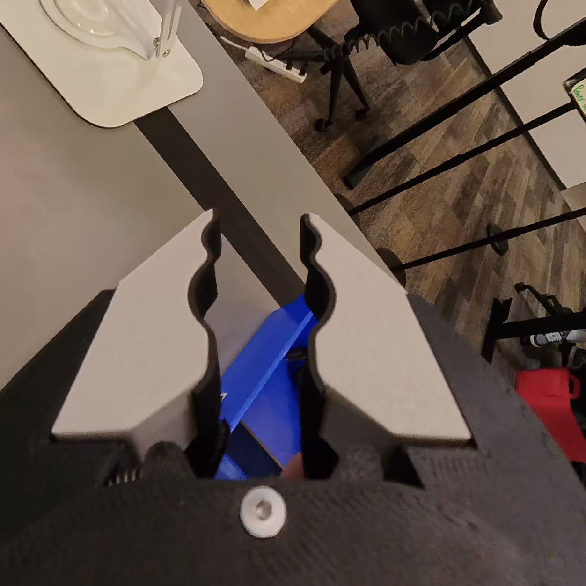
Prompt: Estimate how far from the lens the white document stand at (65, 18) is. [centimetres]
Response: 31.1 centimetres

Prompt: Do you think pixel (470, 234) or the blue bin at (264, 363) is closer to the camera?
Response: The blue bin at (264, 363)

Prompt: What's the as-the-crow-flies distance from the dark strip at (201, 164) to pixel (164, 148) (centimetres)?
Response: 4.2 centimetres

Prompt: Give me the depth of the dark strip at (201, 164). [centimetres]
Response: 38.5 centimetres

